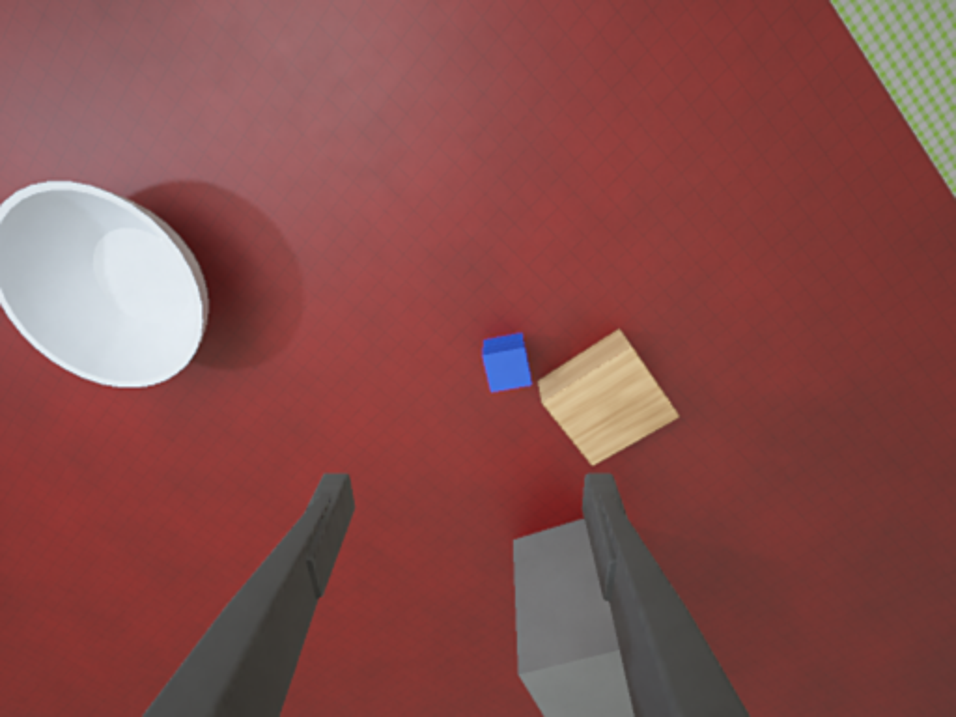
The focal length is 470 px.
Prompt: Tell me the sideways distance I'd have to cover to line up with the block @ <605, 398>. In inches, please.
Response: 2.6 to the right

Prompt: Is the separation between the block @ <566, 628> and the tool tip below 4 inches? Yes or no?
Response: no

Prompt: Please estimate the fingertips' distance from the bowl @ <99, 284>. In inches, please. Leave out the unit.
Response: 9.1

Prompt: Could you estimate how far the block @ <506, 363> is from the fingertips of the gripper? In inches, please. Leave out the unit.
Response: 3.6

